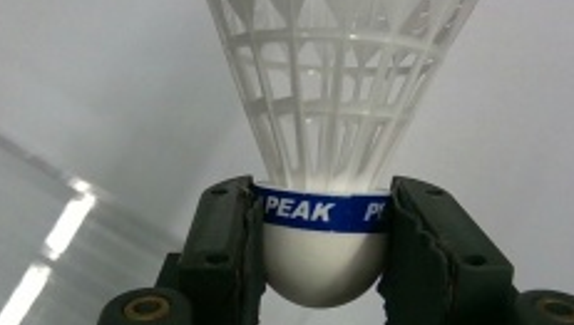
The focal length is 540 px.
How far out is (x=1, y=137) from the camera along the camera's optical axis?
0.272m

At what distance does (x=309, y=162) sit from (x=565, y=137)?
243mm

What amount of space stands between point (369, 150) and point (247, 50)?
0.086 ft

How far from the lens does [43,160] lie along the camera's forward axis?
270 mm

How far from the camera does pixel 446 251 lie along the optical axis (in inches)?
3.14

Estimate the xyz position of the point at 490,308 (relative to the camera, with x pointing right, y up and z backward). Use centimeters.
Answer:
(2.8, -2.1, -7.5)

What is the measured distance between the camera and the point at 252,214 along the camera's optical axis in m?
0.093

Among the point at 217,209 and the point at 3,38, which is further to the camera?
the point at 3,38

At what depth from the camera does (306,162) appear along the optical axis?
0.092 metres

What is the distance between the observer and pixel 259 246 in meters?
0.095

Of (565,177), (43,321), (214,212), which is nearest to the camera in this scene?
(214,212)

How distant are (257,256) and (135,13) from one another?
237 millimetres

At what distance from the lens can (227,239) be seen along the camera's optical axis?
0.269 feet

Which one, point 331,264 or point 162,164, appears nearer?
point 331,264

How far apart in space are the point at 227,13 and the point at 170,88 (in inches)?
8.02

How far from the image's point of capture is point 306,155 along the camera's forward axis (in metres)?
0.091

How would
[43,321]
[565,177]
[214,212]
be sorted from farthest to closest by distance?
1. [565,177]
2. [43,321]
3. [214,212]

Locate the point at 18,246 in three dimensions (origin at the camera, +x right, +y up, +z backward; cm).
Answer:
(-13.2, -4.2, -25.7)

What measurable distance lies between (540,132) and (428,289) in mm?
239

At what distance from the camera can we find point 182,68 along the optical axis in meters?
0.287

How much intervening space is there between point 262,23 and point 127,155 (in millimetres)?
204

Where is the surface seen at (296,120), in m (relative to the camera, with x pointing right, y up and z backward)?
(0.002, 0.007, -0.089)

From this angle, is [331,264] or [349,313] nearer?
[331,264]
